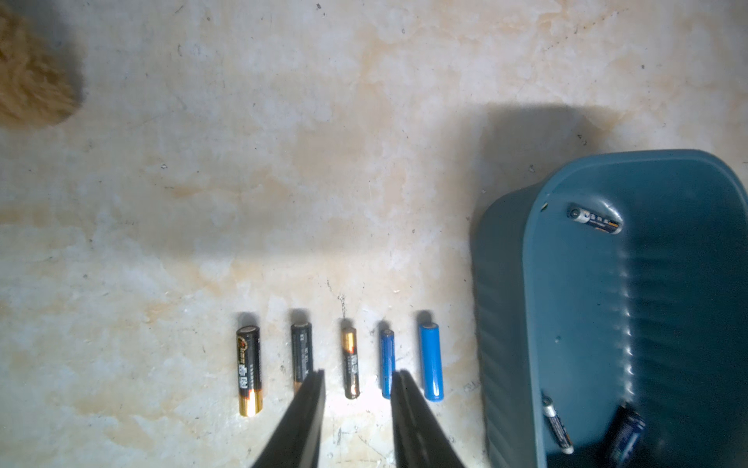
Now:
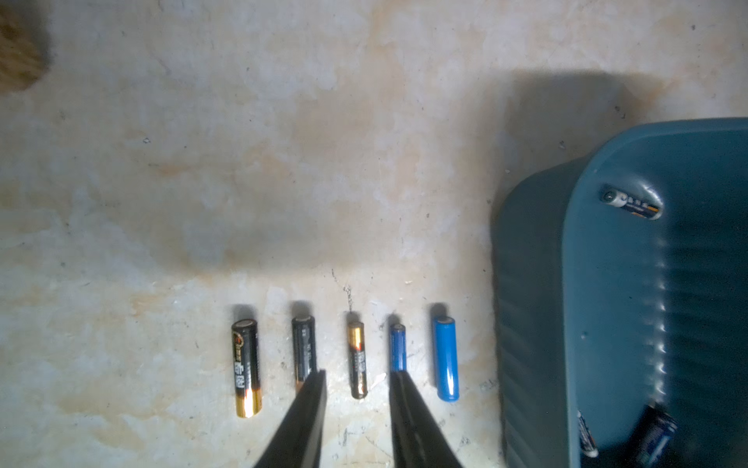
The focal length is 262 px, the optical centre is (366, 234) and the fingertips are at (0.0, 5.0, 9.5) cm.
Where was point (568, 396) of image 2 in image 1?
[533, 392]
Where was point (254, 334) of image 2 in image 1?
[256, 339]
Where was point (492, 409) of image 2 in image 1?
[475, 409]
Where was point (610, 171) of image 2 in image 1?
[574, 191]
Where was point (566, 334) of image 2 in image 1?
[529, 337]
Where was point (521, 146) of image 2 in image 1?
[495, 170]
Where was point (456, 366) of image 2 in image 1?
[441, 368]
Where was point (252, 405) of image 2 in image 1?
[254, 405]
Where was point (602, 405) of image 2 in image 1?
[577, 405]
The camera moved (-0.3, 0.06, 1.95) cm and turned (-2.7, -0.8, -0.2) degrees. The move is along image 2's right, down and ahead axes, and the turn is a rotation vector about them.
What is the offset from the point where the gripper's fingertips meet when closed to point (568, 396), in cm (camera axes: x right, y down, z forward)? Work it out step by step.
Same point in image 1: (533, 392)
Lens distortion: small
Corrected for the turn = (533, 392) rotated by (2.7, 0.8, 0.2) degrees = (533, 377)
Parallax in x = 533 - 568 = -35 px
Pixels from centre = 533 - 366 = 167 px
Depth = (focal length · move right - pixels from centre · move ahead) / parallax = (262 · (-0.3) - 167 · 1.95) / (-35) = (-78.6 - 325.65) / (-35) = -404.25 / (-35) = 11.6 cm
Right of the camera ≈ 9.0 cm
Down from the camera ≈ 6.7 cm
Offset = (right, down, depth) - fingertips = (9.0, 6.7, 11.6) - (0.0, 5.0, 9.5) = (9.0, 1.7, 2.1) cm
Between the fingers? no
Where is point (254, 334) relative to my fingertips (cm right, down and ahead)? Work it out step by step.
Same point in image 1: (256, 339)
Lens distortion: small, but non-square pixels can throw off triangulation
Depth by eye ≈ 14.8 cm
Right of the camera ≈ -6.3 cm
Down from the camera ≈ 5.3 cm
Offset = (right, down, depth) - fingertips = (-6.3, 5.3, 14.8) - (0.0, 5.0, 9.5) = (-6.3, 0.3, 5.3) cm
Between the fingers? no
